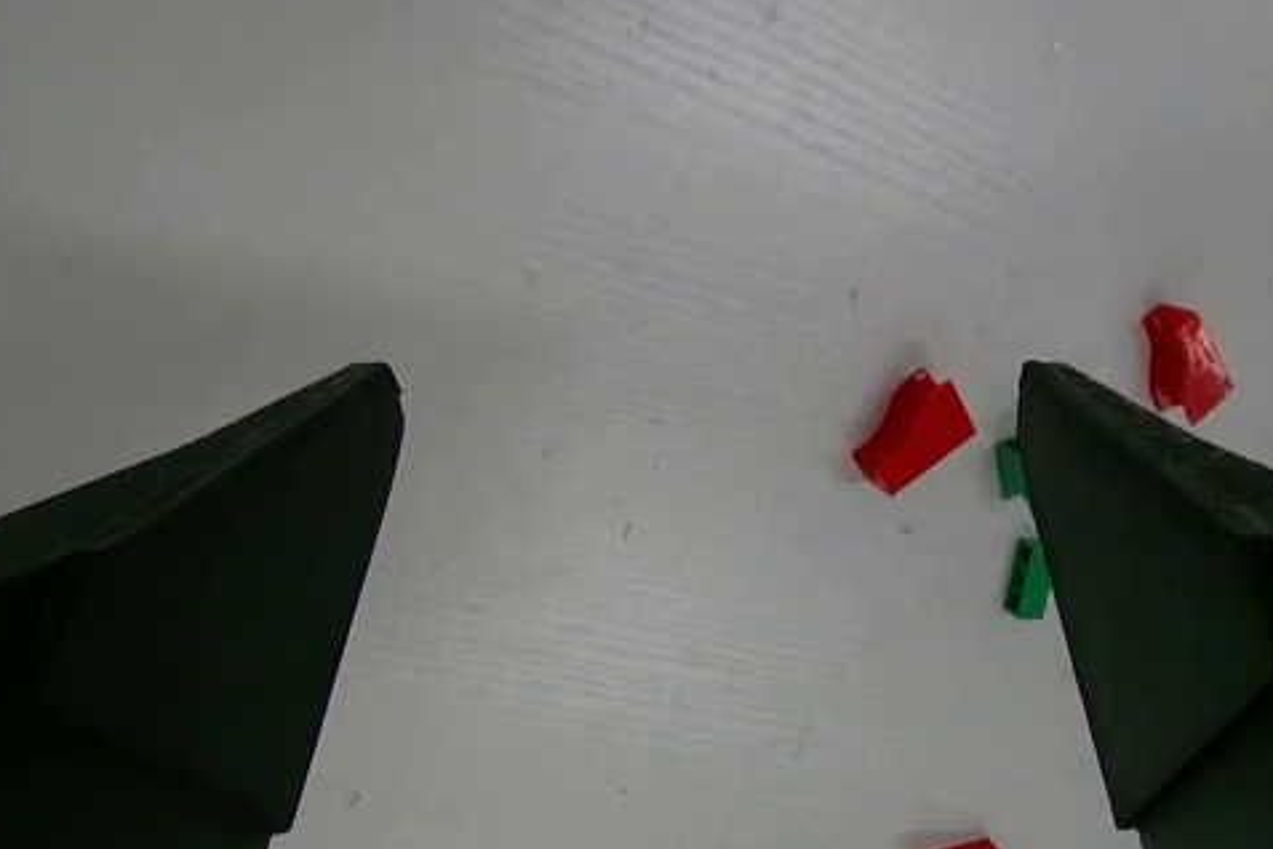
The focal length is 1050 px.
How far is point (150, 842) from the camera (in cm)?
8.9
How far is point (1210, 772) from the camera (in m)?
0.090
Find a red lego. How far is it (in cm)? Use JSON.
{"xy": [914, 431], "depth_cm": 28.8}
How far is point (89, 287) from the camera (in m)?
0.223
